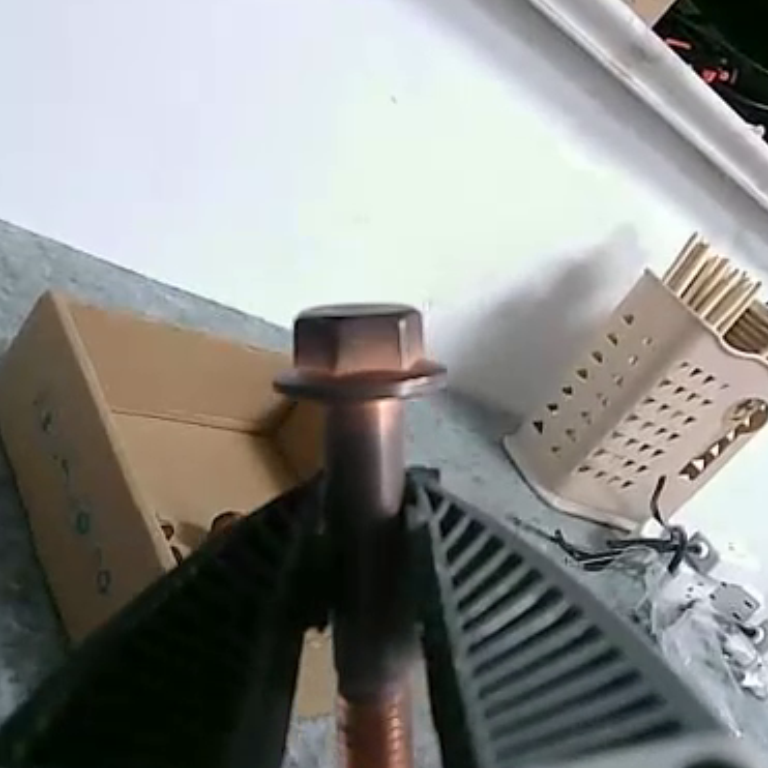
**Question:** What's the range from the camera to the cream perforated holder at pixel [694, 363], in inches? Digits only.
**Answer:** 22.9

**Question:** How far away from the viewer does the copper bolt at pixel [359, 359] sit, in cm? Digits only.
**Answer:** 10.5

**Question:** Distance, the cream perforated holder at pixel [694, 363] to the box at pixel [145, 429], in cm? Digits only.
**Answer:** 34.9

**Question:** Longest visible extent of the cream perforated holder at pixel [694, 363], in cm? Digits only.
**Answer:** 20.0

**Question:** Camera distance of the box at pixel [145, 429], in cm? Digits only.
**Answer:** 38.7

